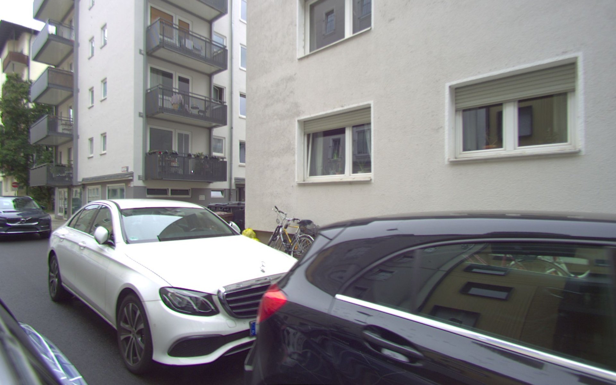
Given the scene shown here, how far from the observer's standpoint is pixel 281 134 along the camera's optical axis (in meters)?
7.73

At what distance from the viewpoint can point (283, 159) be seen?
7688mm

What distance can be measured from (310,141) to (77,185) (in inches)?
713

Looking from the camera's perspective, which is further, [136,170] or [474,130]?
[136,170]

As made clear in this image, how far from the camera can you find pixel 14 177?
99.5ft

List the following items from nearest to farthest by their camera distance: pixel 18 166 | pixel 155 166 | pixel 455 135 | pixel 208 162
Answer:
pixel 455 135 → pixel 155 166 → pixel 208 162 → pixel 18 166

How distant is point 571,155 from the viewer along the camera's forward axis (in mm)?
4110

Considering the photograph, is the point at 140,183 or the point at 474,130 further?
the point at 140,183

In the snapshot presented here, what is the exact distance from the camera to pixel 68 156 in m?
21.2

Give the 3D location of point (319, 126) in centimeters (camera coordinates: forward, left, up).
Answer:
(719, -35, 140)

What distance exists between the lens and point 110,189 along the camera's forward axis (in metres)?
16.3

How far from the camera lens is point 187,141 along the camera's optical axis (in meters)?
16.1

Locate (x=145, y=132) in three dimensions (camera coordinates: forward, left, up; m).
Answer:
(14.25, 7.02, 2.54)

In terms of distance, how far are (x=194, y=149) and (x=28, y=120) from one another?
25965mm

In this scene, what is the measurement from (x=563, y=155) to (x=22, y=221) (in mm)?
15611

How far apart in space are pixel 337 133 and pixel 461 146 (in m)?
5.38

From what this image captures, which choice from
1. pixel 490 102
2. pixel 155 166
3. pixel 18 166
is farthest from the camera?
pixel 18 166

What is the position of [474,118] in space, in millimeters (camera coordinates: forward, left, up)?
(5327, -2855, 1172)

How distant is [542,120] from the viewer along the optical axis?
46.8 feet

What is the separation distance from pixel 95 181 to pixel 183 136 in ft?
17.5

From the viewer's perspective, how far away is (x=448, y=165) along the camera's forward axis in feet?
16.8

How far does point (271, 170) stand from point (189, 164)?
9.59 m

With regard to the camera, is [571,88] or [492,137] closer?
[571,88]
